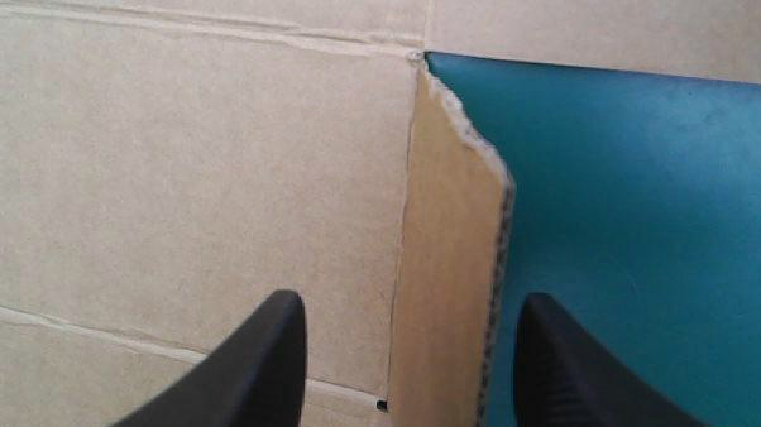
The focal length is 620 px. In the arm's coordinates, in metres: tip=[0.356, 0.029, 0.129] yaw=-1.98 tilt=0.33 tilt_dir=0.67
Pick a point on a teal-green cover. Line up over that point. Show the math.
Teal-green cover: pixel (661, 220)
Going straight down, the gripper lands at: (460, 255)
Offset right in the image: about 0.049 m
Offset up in the image: about 0.016 m
Image right, in the arm's axes = (cos(yaw), sin(yaw)) = (cos(-1.98), sin(-1.98)) = (-0.398, -0.917)
Image up, in the arm's axes = (-sin(yaw), cos(yaw)) = (0.917, -0.398)
Move = offset right * image right + offset up * image up = 0.049 * (-0.398, -0.917) + 0.016 * (0.917, -0.398) = (-0.005, -0.051) m
Target = tip + move = (0.356, 0.029) + (-0.005, -0.051) = (0.351, -0.022) m
Distance to move = sqrt((-0.005)^2 + (-0.051)^2) = 0.051 m
Already lined up (within 0.02 m)? 0.051 >= 0.02, so no
